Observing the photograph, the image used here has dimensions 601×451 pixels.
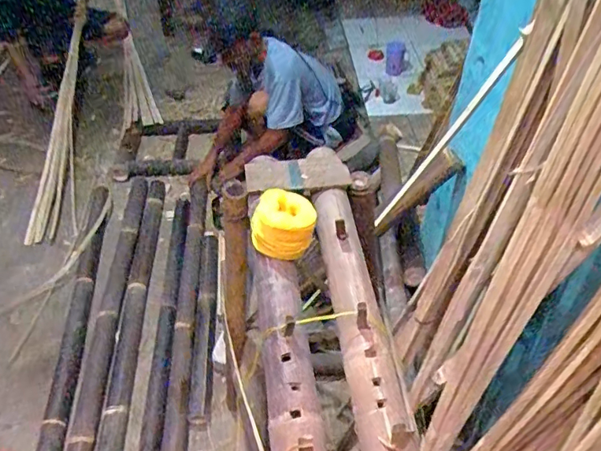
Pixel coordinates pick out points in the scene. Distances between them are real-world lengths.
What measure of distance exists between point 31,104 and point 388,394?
1.79 metres

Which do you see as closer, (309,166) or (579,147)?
(579,147)

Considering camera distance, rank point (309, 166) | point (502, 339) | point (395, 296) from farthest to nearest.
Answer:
point (395, 296) → point (309, 166) → point (502, 339)

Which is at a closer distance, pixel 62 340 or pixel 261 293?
pixel 261 293

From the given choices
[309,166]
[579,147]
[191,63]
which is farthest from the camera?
[191,63]

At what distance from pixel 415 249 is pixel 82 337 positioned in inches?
47.80

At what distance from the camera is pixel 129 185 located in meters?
2.16

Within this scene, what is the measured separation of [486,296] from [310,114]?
164.5cm

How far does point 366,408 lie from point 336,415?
0.04 meters

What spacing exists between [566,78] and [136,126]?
211.1cm

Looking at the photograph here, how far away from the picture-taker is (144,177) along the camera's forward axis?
223.0 centimetres

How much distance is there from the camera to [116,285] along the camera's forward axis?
1831 mm

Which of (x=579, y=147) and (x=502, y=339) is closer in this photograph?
(x=579, y=147)

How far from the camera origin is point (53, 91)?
186.5 centimetres

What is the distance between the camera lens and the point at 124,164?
2004 millimetres

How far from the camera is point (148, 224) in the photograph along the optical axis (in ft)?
6.94

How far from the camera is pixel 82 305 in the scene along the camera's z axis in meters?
1.73

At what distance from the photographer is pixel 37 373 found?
164.8 centimetres

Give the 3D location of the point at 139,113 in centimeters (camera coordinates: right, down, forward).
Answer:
(-78.8, -54.6, 241.1)

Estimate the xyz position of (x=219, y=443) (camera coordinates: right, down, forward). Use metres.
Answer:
(-0.237, 0.636, 1.444)

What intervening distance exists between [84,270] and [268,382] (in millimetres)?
1388

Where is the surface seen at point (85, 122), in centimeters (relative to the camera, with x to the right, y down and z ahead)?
(-97.4, -46.5, 222.0)

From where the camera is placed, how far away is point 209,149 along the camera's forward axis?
7.495 ft
